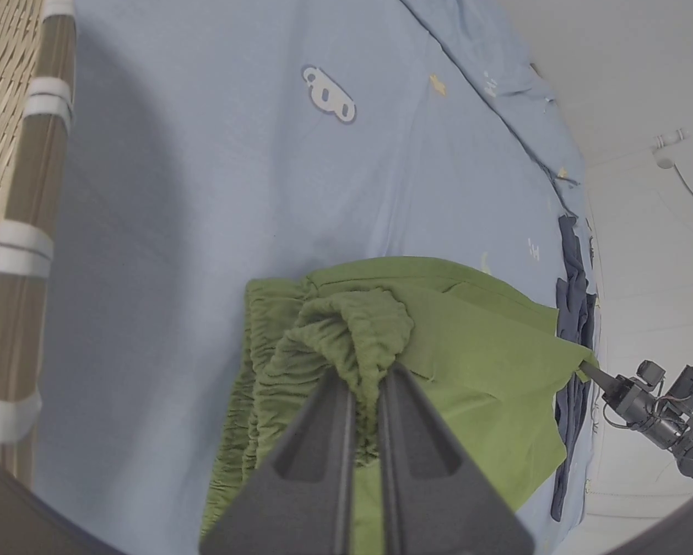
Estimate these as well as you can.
**Question:** In three-dimensional space, how far apart are pixel (250, 11) and pixel (251, 289)? Round it.
**Answer:** approx. 19 cm

**Question:** Depth reading at pixel (250, 11)? Round it.
**Answer:** approx. 14 cm

**Question:** How far away from the viewer does pixel (443, 186) sit? Round it.
**Answer:** approx. 26 cm

**Question:** Which is at less depth: pixel (420, 233) or pixel (251, 289)?
**Answer:** pixel (251, 289)

